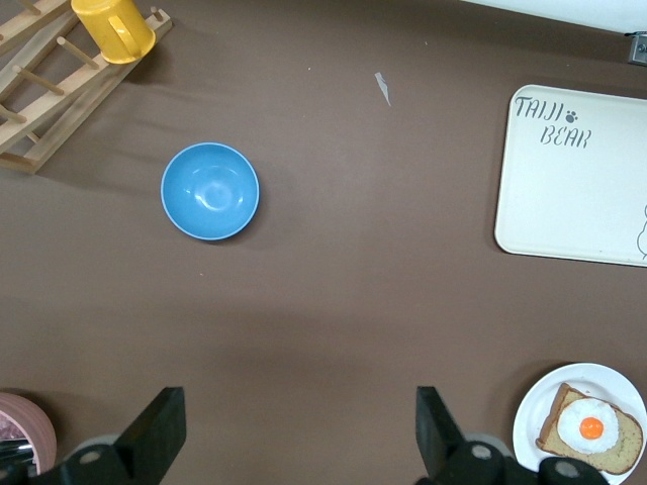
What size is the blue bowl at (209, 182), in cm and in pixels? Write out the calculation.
True size ≈ 13.4 cm
Edge pixels: (161, 191), (259, 191)
Size in pixels = 259 − 161 = 98 px
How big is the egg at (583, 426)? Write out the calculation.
True size ≈ 9.3 cm
Edge pixels: (558, 430), (617, 421)
Size in pixels = √((617 − 558)² + (430 − 421)²) = 60 px
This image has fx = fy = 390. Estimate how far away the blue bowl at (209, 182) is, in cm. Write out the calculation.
Depth = focal length × true size ÷ size in pixels = 390 × 13.4 ÷ 98 = 53.3 cm
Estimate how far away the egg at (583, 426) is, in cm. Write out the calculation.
Depth = focal length × true size ÷ size in pixels = 390 × 9.3 ÷ 60 = 60.5 cm
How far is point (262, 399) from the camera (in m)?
0.611
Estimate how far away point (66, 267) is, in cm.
58.2
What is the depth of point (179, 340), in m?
0.598
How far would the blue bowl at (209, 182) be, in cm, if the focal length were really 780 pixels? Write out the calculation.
Depth = focal length × true size ÷ size in pixels = 780 × 13.4 ÷ 98 = 106.7 cm
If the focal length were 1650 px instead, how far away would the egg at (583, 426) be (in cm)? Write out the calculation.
Depth = focal length × true size ÷ size in pixels = 1650 × 9.3 ÷ 60 = 255.8 cm
